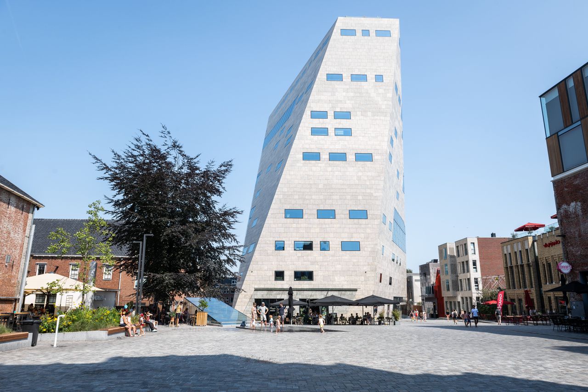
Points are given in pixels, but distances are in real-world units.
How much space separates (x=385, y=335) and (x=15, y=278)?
27.6 m

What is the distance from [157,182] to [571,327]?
3136 cm

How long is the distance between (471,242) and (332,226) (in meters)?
44.2

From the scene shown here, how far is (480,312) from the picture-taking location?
204 ft

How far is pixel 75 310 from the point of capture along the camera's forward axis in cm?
2166

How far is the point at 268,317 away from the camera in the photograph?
4222 centimetres

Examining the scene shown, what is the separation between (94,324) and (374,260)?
3039 centimetres

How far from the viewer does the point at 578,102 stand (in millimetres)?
27422

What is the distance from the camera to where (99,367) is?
11.3m

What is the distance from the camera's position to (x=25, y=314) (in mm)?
25797

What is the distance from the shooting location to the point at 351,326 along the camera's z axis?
37375 millimetres

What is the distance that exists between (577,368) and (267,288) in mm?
33905

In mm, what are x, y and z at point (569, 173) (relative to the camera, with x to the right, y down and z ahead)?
(18961, -1566, 28328)

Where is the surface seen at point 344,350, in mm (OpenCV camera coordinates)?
(1994, 6110, 16312)

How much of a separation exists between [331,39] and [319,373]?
4883 cm

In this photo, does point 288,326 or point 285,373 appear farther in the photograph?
point 288,326

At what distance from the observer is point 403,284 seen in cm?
6159

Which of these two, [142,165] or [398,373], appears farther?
[142,165]

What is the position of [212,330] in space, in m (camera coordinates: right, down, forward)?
(-5.53, 9.14, 27.91)

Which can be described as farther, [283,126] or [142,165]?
[283,126]

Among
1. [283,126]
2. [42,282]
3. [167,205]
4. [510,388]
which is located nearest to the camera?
[510,388]

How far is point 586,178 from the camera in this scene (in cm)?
2697

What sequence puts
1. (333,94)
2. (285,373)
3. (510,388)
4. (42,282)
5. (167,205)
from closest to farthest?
(510,388) → (285,373) → (42,282) → (167,205) → (333,94)
